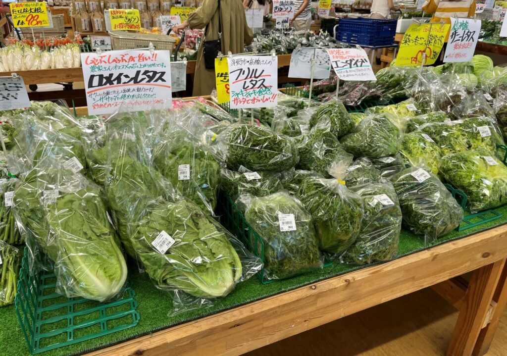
How much distance separates the camera from the blue plastic crate at pixel (x=366, y=31)? Reply in plain English.
Answer:
That's 15.2 feet.
Depth of the handwritten price sign at pixel (x=126, y=80) from the viewer? Reply in plain English.
Answer:
Roughly 5.2 feet.
Is the yellow price sign at pixel (x=422, y=44) at less than 20 feet from the camera?
Answer:
Yes.
